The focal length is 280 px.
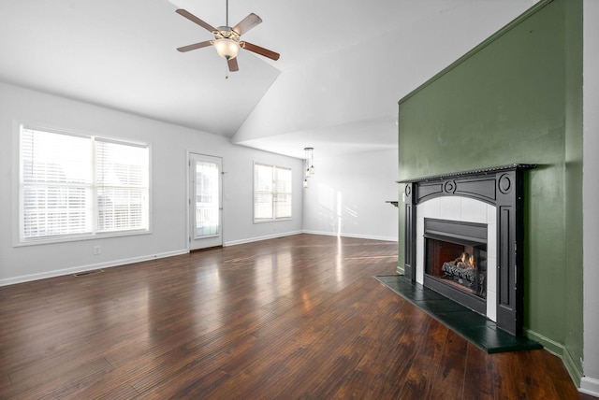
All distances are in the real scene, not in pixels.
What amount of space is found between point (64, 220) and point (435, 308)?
5.40m

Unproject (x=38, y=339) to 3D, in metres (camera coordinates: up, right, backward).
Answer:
(-1.18, -2.19, -2.33)

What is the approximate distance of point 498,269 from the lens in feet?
8.04

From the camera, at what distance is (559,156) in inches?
81.6

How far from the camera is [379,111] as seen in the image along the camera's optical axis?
446cm

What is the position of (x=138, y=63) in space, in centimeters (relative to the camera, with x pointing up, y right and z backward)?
(206, -241, -415)

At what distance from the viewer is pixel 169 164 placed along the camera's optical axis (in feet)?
18.9

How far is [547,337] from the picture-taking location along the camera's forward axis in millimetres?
2139

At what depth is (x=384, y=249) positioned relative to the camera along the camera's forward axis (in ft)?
20.8

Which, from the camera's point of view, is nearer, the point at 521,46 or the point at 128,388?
the point at 128,388

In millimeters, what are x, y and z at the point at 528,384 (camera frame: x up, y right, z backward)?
(-1157, 1432, -1730)

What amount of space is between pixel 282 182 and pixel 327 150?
1851 mm

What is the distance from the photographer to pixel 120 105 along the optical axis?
4.83m

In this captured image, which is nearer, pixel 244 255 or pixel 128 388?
pixel 128 388

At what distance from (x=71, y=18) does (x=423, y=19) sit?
4517mm

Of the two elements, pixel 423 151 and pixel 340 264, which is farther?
pixel 340 264

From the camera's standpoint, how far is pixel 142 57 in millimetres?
4074

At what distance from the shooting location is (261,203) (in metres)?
8.09

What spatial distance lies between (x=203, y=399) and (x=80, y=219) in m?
4.34

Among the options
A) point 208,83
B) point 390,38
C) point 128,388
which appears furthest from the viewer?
point 208,83

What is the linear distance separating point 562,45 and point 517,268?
68.7 inches

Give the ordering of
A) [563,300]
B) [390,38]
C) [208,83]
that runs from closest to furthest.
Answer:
[563,300] → [390,38] → [208,83]

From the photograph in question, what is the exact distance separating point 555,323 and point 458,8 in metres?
3.80
